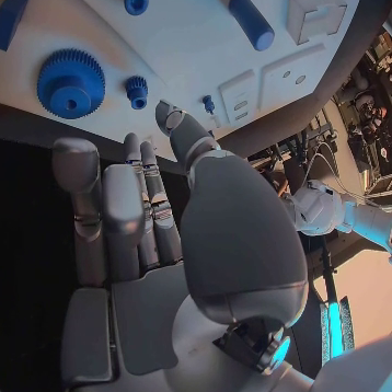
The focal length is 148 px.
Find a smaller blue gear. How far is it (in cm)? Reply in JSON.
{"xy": [137, 90], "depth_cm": 12.5}
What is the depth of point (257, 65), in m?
0.156
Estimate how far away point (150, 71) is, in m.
0.126
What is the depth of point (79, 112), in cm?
10.6
